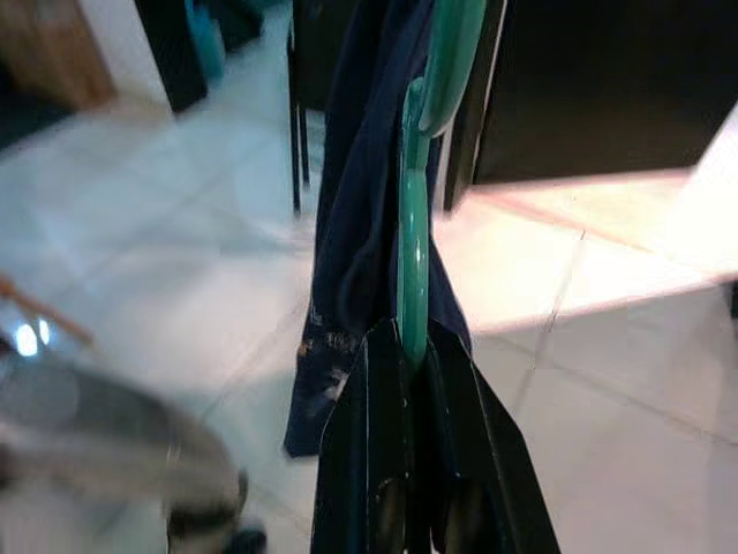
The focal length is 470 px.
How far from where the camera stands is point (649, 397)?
0.949 m

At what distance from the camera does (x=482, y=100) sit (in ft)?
3.827

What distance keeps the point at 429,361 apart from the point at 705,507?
104.3 cm

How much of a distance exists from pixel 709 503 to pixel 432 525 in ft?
3.450

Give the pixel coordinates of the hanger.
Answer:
[413,219]

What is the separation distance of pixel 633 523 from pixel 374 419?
98.9 centimetres

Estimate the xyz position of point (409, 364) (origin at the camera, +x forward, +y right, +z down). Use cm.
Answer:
(8.3, 0.7, 1.7)

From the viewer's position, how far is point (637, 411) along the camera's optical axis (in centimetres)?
93.3

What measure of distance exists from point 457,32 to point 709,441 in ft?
3.650

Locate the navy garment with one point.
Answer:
(358, 208)

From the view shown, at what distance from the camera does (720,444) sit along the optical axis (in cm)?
88.5

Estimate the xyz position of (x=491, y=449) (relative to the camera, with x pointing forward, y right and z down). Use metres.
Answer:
(0.067, 0.018, 0.027)

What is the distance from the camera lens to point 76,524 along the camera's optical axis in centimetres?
83.3

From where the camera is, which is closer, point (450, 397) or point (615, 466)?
point (450, 397)

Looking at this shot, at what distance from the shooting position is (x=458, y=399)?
2.89 inches

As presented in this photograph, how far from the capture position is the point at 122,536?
817 millimetres

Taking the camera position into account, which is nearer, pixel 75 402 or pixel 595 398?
pixel 75 402

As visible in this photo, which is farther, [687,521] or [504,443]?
[687,521]

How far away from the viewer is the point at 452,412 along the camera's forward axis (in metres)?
0.071
